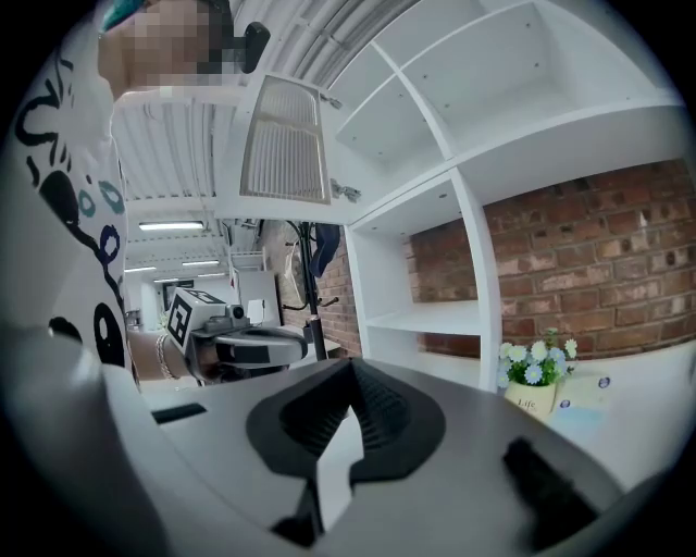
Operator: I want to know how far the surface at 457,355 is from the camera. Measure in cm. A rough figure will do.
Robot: roughly 48 cm
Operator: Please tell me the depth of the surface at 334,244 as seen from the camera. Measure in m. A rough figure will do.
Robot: roughly 0.70 m
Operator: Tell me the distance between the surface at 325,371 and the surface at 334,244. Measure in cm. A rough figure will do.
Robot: roughly 64 cm
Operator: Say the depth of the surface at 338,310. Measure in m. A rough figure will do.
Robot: roughly 1.07 m
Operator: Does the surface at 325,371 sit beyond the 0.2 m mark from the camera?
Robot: no
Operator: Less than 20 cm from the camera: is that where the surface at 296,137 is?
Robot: no
